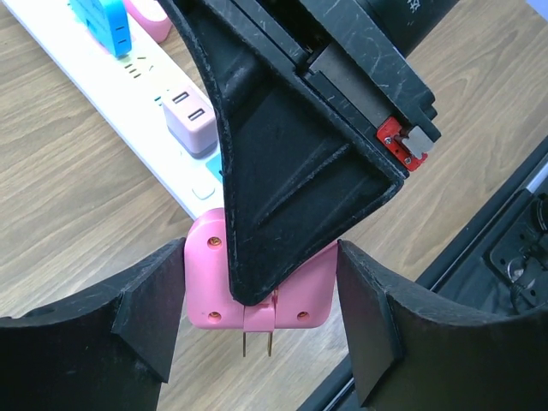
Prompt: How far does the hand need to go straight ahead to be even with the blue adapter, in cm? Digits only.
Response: 19.5

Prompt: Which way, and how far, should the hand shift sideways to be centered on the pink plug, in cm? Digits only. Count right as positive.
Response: -2.4

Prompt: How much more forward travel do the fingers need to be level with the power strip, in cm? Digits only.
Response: 17.1

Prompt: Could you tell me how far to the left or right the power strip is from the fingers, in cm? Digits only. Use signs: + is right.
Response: -13.3

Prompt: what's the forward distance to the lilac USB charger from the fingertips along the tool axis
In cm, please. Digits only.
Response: 11.8

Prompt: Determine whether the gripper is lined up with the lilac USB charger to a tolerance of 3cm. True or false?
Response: false

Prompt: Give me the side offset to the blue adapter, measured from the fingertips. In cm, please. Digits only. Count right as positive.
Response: -12.8

